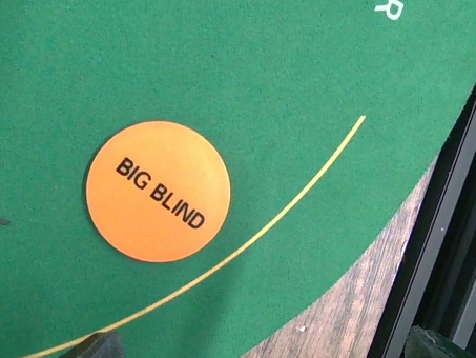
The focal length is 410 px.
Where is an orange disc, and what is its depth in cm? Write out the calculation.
Position in the image: (159, 183)
Edge pixels: (86, 191), (229, 191)
Size in the image = 229 - 86 = 143 px
Real size ≈ 4.8 cm
Distance from the camera = focal length * real size / size in the image = 410 * 4.8 / 143 = 13.8 cm
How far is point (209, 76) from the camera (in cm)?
14.4
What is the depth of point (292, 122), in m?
0.153
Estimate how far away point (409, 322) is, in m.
0.181
